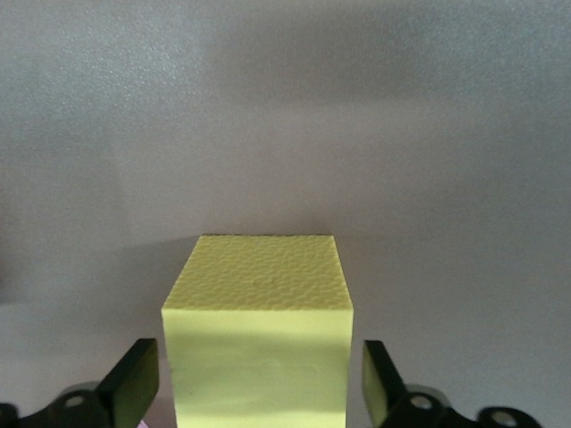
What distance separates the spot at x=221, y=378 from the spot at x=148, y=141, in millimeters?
About 98 mm
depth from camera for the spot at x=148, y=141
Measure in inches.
About 6.4 in
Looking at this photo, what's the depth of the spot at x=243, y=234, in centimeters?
About 17.8 cm
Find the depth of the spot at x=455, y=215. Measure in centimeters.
About 17.5 cm
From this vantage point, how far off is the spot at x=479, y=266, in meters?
About 0.184 m
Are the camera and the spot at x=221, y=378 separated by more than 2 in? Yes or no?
Yes
